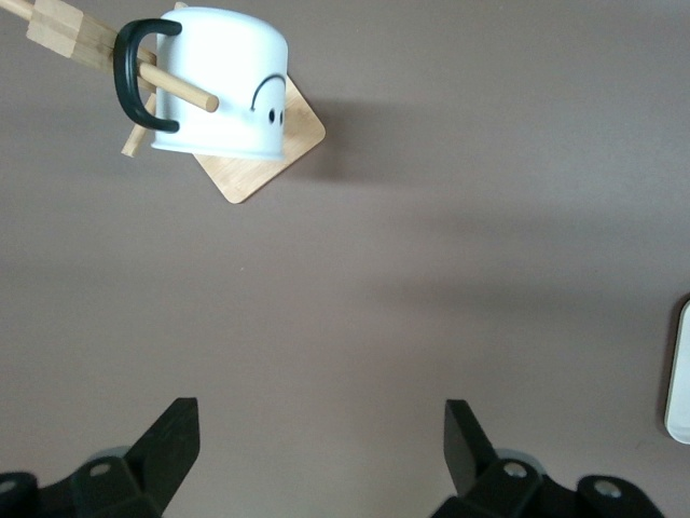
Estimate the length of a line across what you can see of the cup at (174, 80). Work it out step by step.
Real size ~ 10.1 cm
Edge pixels: (115, 78), (284, 85)
Size in the image = sqrt((284 - 115)**2 + (85 - 78)**2) = 169 px
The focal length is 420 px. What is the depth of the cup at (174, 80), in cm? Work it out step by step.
Distance from the camera = focal length * real size / size in the image = 420 * 10.1 / 169 = 25.1 cm
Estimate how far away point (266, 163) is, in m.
0.551
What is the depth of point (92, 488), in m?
0.100
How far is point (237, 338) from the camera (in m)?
0.608
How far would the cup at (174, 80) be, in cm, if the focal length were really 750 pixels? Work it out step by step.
Distance from the camera = focal length * real size / size in the image = 750 * 10.1 / 169 = 44.8 cm
